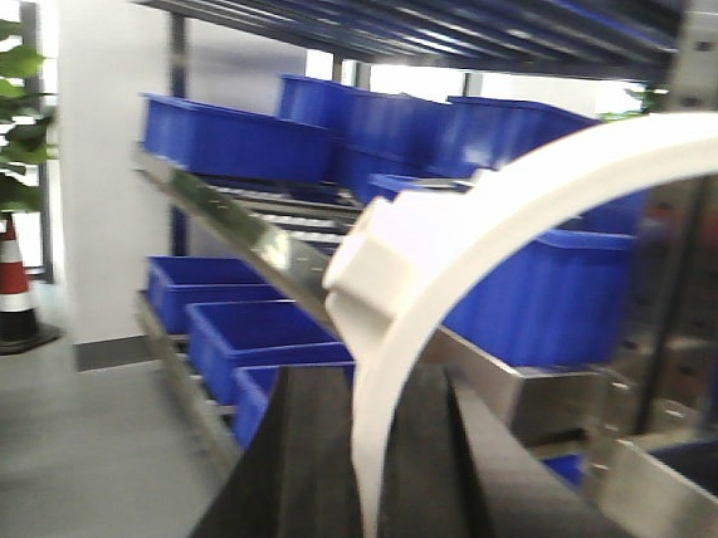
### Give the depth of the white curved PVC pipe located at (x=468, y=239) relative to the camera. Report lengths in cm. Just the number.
8.6

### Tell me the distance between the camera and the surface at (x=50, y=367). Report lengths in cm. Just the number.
265.3

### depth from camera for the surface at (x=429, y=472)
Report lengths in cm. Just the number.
8.6

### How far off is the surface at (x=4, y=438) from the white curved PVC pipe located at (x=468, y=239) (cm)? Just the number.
248.0

